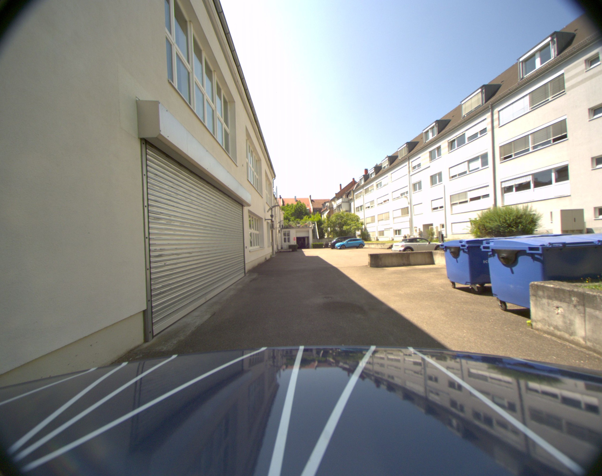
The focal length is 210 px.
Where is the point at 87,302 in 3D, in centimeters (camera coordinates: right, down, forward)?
(-248, 72, 244)

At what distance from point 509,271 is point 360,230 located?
45972 millimetres

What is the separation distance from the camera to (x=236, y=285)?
8180 mm

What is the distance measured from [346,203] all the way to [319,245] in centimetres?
2099

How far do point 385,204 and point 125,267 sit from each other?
38.7 metres

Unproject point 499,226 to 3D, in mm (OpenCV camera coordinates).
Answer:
(12815, -907, 13705)

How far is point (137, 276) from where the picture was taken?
3.22 metres

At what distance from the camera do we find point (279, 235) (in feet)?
117

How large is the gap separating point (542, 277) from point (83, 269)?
6111mm

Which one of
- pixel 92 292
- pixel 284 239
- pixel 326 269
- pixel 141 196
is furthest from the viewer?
pixel 284 239

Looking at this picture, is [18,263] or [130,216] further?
[130,216]

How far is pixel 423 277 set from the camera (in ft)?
25.6

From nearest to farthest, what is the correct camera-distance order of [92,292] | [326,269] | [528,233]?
[92,292] → [326,269] → [528,233]

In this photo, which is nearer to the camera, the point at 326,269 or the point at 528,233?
the point at 326,269

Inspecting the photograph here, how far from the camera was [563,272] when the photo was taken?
304 centimetres

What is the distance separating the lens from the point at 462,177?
21.9 m

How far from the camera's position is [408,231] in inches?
1230

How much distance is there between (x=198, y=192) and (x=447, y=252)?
6.72 m

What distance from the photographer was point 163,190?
3.91 m

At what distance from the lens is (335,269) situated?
34.9 ft

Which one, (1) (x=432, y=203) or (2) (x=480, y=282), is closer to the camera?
(2) (x=480, y=282)

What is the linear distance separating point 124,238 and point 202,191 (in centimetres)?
285

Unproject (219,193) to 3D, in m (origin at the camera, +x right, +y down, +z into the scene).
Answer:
(-2.52, -1.44, 6.44)
